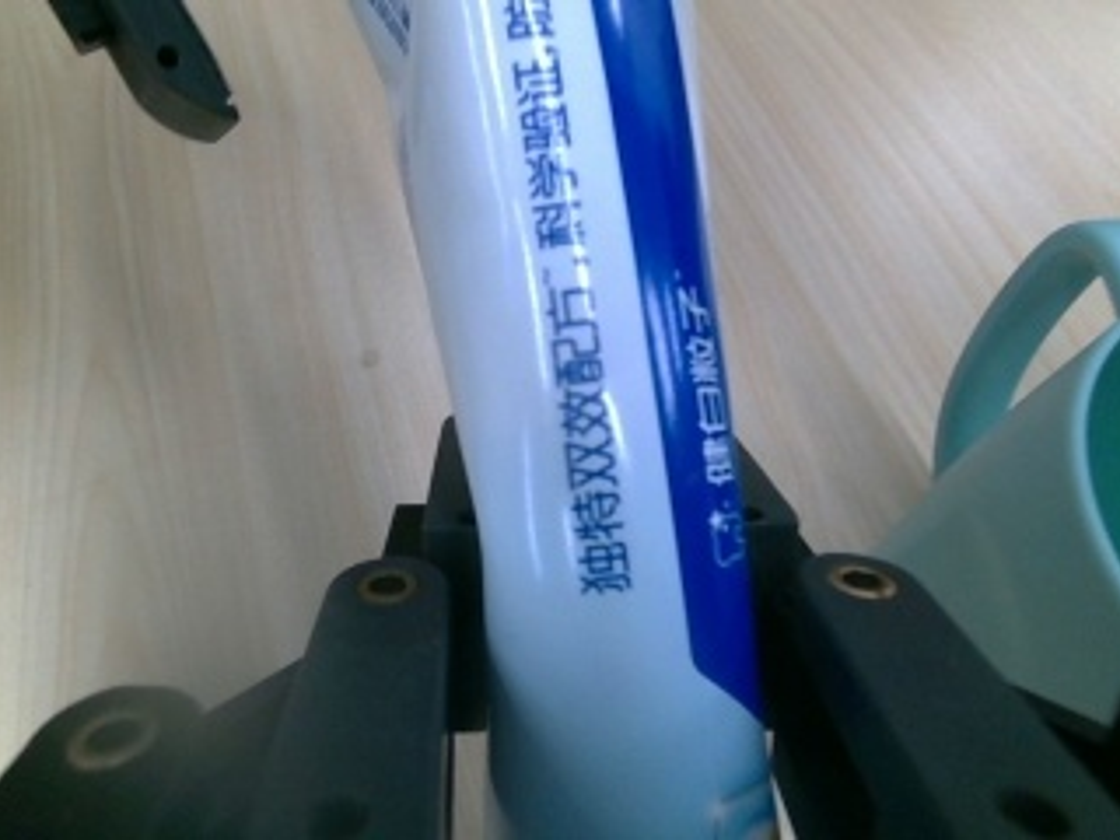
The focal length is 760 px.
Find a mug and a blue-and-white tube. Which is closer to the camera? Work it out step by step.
Mug: pixel (1076, 533), depth ≈ 10.7 cm
Blue-and-white tube: pixel (544, 110), depth ≈ 6.6 cm
Compare the depths: 6.6 < 10.7
Answer: blue-and-white tube
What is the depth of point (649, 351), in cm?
6.8
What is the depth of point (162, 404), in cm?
22.1
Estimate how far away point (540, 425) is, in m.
0.069
